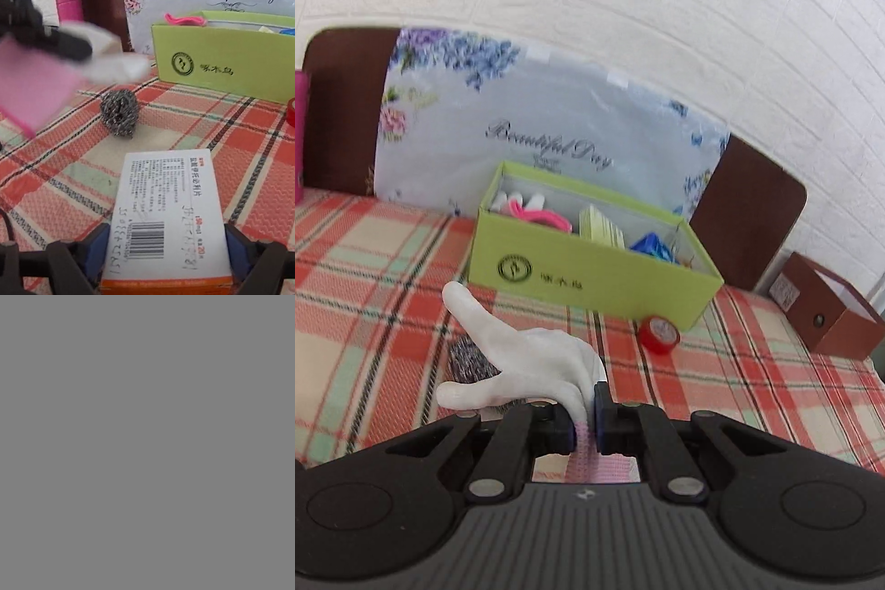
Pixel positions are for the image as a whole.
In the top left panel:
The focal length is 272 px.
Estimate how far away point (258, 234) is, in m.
0.170
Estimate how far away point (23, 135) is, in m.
0.318
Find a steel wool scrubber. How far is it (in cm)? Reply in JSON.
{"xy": [119, 112], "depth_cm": 26.9}
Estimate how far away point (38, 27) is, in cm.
12.4
